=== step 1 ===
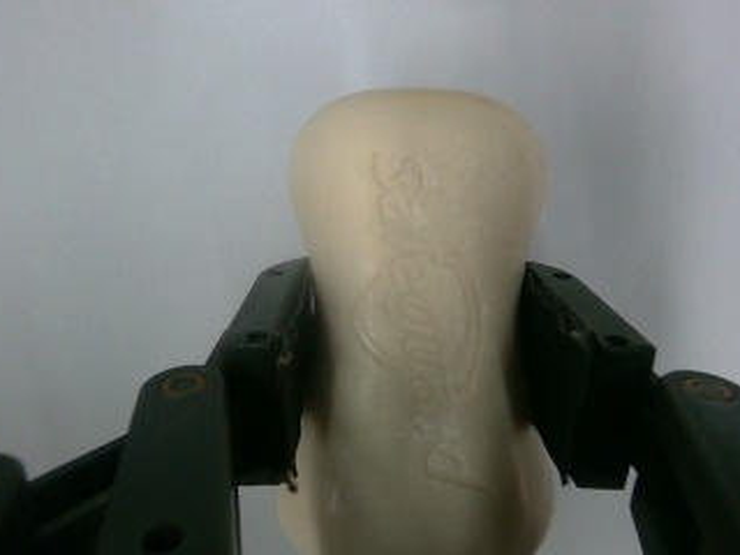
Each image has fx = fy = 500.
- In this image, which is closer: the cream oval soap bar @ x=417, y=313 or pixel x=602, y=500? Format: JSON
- {"answer": "cream oval soap bar @ x=417, y=313"}
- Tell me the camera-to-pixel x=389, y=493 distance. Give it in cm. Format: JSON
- {"answer_cm": 7.2}
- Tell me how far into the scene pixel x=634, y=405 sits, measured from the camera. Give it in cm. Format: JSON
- {"answer_cm": 7.0}
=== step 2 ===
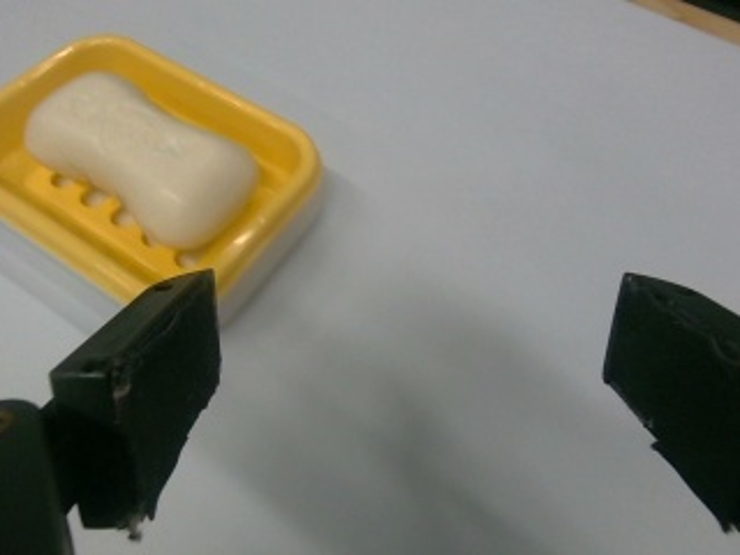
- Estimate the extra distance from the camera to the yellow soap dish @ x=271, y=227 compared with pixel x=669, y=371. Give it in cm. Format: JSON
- {"answer_cm": 10.2}
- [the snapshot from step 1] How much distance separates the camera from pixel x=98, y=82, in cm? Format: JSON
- {"answer_cm": 17.8}
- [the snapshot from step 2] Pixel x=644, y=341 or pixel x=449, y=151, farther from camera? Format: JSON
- {"answer": "pixel x=449, y=151"}
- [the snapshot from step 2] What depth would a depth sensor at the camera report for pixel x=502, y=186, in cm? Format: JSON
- {"answer_cm": 24.3}
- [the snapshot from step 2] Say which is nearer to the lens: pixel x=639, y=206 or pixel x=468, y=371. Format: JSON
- {"answer": "pixel x=468, y=371"}
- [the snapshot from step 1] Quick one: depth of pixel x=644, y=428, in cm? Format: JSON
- {"answer_cm": 7.0}
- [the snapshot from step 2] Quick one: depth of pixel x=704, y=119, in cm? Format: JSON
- {"answer_cm": 27.8}
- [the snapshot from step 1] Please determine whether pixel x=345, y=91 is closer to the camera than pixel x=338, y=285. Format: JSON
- {"answer": false}
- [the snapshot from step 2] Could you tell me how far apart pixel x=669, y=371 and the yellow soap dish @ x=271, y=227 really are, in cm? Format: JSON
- {"answer_cm": 13.5}
